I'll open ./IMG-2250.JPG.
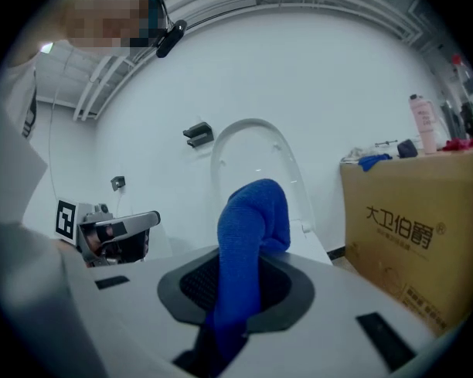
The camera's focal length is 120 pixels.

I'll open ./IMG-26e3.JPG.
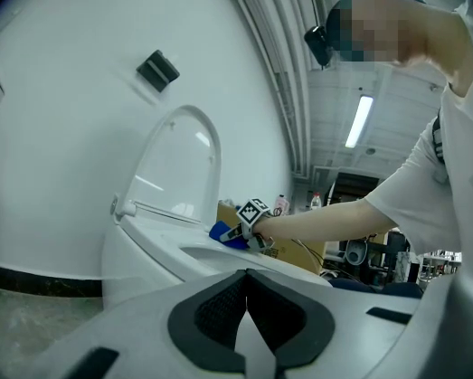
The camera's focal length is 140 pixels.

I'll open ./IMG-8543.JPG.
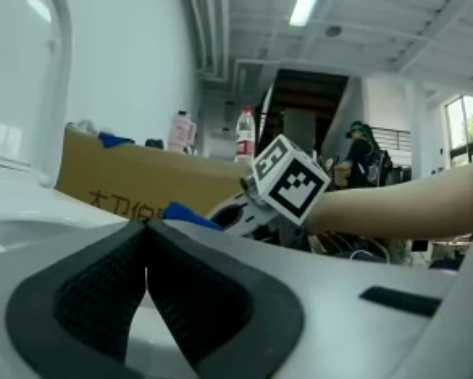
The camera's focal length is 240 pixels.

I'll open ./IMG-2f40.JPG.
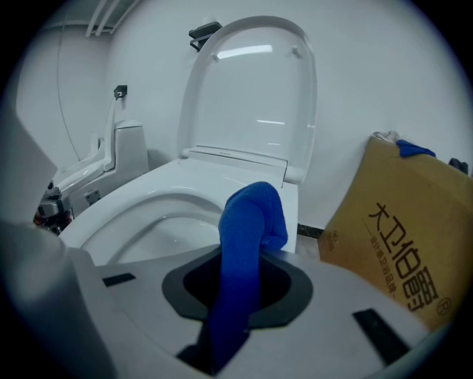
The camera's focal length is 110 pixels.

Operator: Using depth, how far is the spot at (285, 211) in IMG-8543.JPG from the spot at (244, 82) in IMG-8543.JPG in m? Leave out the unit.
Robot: 4.406
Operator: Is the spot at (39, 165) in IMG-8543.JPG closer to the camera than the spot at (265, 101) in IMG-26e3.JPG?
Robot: Yep
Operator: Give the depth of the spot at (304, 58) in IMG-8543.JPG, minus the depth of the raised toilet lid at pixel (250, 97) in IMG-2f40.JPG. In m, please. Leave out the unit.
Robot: 3.263
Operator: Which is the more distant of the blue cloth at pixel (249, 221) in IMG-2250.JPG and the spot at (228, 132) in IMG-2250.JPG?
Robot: spot at (228, 132) in IMG-2250.JPG
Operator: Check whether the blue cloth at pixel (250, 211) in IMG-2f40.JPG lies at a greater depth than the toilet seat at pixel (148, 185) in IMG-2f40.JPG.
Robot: Nope
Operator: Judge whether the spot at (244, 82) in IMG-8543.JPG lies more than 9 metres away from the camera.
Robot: Nope
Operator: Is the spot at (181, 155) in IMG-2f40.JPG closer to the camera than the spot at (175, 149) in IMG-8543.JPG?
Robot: Yep
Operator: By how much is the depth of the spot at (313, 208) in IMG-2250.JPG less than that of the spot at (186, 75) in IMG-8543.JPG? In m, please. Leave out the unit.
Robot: 2.244
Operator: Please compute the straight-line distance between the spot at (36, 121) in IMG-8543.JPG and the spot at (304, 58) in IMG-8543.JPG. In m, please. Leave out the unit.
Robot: 3.888
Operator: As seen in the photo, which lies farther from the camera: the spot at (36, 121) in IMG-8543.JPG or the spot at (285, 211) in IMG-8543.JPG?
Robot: spot at (36, 121) in IMG-8543.JPG
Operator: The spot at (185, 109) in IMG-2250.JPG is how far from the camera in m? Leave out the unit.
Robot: 0.752
